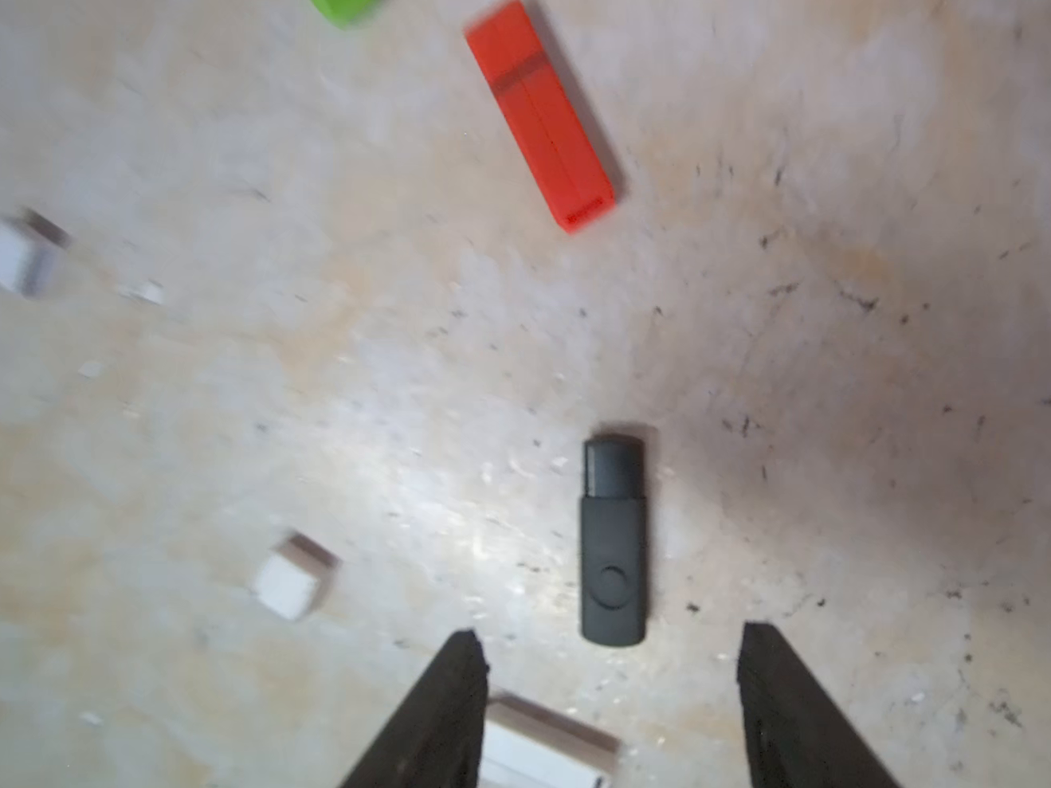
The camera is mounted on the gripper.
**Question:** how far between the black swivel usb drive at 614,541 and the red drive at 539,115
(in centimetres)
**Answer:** About 10.8 cm

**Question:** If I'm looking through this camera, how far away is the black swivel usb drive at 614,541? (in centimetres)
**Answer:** About 14.6 cm

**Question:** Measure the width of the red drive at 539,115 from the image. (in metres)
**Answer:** About 0.018 m

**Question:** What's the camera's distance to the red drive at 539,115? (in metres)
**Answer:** About 0.140 m

